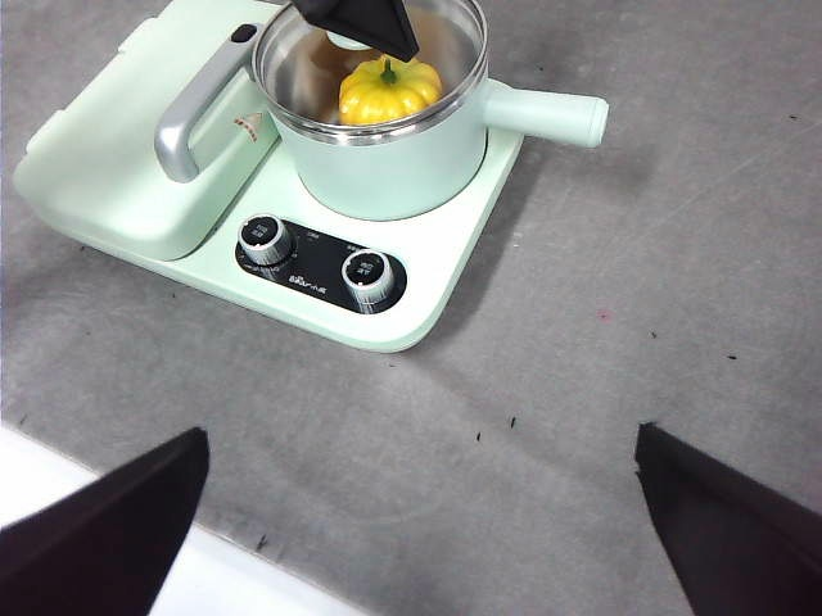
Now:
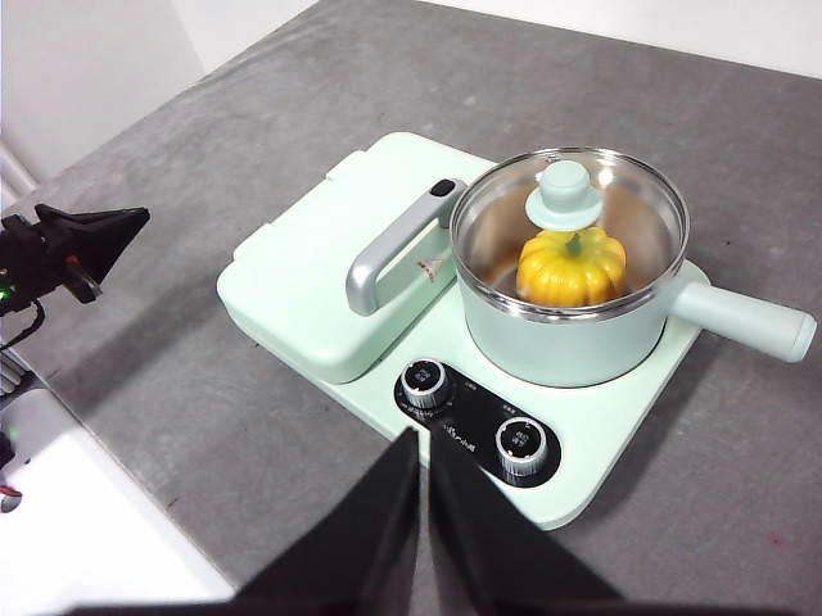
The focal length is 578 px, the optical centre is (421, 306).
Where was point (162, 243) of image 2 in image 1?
out of view
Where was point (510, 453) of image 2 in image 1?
[358, 283]
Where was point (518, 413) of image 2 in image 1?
[361, 249]
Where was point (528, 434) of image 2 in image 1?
[371, 262]
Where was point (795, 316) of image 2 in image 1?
[589, 101]
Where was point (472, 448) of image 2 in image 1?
[322, 290]
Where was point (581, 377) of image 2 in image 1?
[414, 206]
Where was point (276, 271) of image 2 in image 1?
[78, 155]
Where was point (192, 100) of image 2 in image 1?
out of view
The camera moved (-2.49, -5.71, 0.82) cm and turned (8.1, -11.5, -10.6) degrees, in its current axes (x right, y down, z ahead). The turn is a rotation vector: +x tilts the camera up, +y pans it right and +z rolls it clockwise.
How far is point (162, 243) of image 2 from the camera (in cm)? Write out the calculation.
Same point in image 1: out of view, so can't triangulate
Estimated depth ≈ 68.5 cm
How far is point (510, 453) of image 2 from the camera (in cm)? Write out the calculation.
Same point in image 1: (358, 283)
Lens distortion: small
Corrected for the turn = (358, 283) rotated by (-8.1, 11.5, 10.6) degrees = (472, 364)
Disparity in y = 364 - 453 = -89 px
Pixels from centre = 364 - 306 = 58 px
Depth = (focal length * move down - pixels from centre * move ahead) / disparity = (578 * (-5.71) - 58 * 0.82) / (-89) = (-3300.38 - 47.56) / (-89) = -3347.94 / (-89) = 37.6 cm
